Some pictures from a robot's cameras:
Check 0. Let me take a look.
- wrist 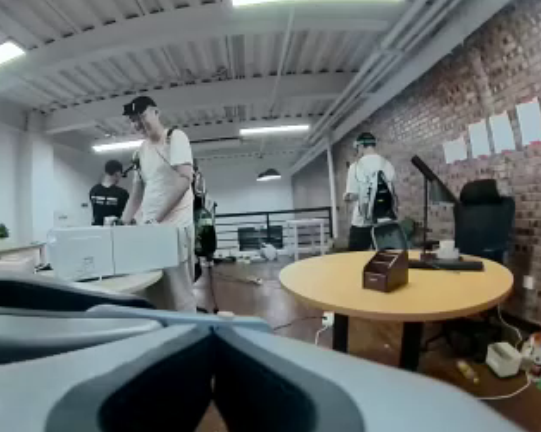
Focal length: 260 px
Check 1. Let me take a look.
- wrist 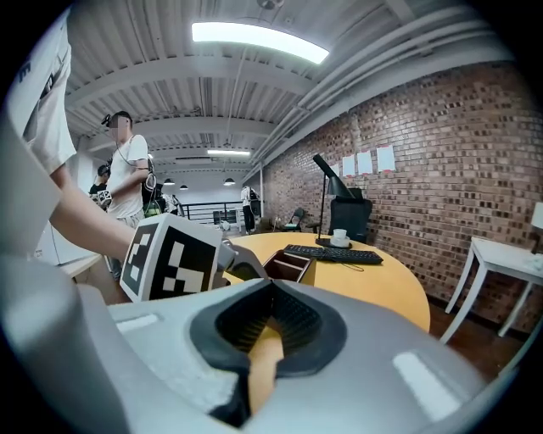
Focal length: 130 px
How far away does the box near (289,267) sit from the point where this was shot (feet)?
About 1 foot from the camera.
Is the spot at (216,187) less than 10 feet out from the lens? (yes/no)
No
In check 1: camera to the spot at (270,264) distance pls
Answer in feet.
The depth is 1 foot.
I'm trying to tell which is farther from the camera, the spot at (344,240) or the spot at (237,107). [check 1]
the spot at (237,107)
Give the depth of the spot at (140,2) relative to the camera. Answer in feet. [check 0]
That's 6 feet.
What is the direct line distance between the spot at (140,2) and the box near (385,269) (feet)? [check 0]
Around 9 feet, point to point.
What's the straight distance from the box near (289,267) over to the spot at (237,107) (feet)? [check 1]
About 10 feet, straight-line.
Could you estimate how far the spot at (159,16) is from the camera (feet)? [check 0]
Roughly 6 feet from the viewpoint.
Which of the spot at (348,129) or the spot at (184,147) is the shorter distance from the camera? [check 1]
The nearer one is the spot at (348,129).
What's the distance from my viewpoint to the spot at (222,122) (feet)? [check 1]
Estimated at 8 feet.
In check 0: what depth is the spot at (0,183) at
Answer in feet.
About 9 feet from the camera.
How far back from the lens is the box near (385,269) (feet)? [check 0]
About 3 feet.
